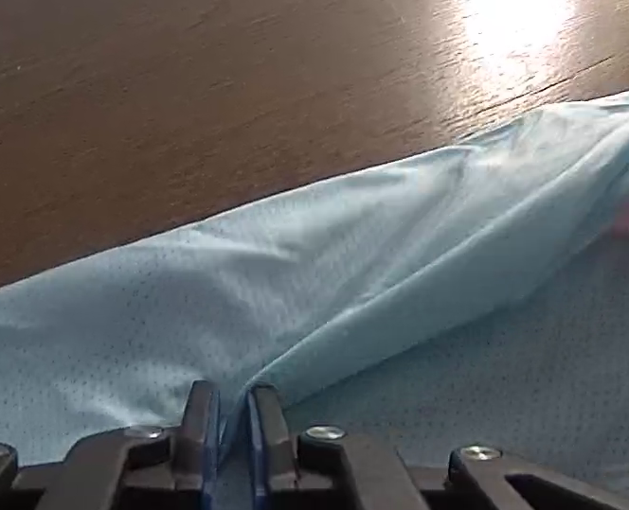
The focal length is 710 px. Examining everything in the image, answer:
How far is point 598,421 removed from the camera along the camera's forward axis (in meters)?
0.165

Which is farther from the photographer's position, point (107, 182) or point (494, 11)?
point (494, 11)

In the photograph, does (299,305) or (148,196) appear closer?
(299,305)

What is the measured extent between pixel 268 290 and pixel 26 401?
0.071 metres

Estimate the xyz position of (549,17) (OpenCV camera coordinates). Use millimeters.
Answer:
(114, -111, 309)

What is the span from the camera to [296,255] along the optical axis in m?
0.191

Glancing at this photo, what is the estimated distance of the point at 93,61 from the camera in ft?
0.975

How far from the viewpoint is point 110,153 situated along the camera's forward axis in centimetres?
25.3

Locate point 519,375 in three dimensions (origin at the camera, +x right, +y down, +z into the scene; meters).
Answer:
(0.053, 0.031, 0.173)

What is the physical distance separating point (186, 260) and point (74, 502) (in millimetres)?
112

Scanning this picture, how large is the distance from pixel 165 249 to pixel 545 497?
131mm

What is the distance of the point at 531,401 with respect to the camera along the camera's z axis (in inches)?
6.67

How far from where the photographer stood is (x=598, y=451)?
0.161 m

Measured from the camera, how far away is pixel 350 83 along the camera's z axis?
0.906 ft

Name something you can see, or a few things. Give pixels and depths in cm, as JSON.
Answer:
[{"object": "brown counter", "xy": [142, 43], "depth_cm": 30.5}, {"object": "light-blue garment", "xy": [142, 307], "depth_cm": 18.2}]

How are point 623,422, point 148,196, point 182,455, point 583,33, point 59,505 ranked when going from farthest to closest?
point 583,33
point 148,196
point 623,422
point 182,455
point 59,505

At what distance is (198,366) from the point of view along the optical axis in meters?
0.174

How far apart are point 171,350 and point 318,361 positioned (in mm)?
38
